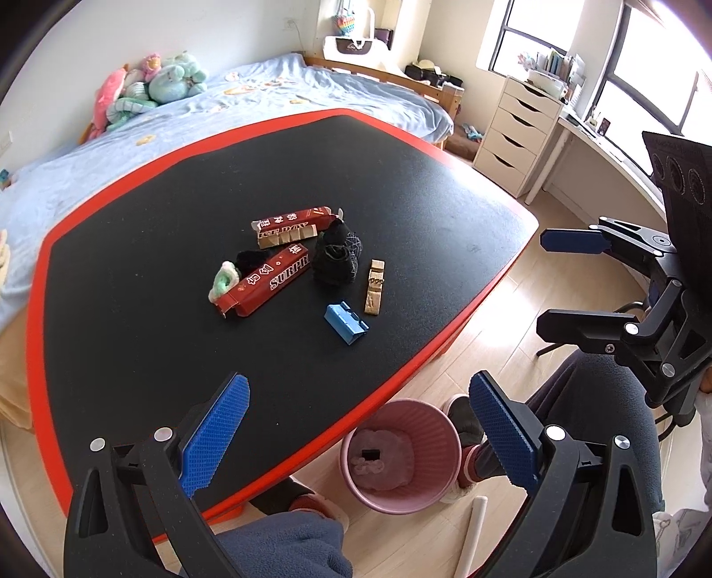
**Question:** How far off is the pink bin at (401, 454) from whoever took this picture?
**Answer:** 21.9 inches

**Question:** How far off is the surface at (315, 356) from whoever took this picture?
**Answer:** 8.0 inches

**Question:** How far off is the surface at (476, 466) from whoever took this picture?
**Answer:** 16.7 inches

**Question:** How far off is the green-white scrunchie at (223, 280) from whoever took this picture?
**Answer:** 8.2 inches

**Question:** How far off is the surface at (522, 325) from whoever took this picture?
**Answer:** 33.2 inches

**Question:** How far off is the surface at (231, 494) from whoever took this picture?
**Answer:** 5.3 inches

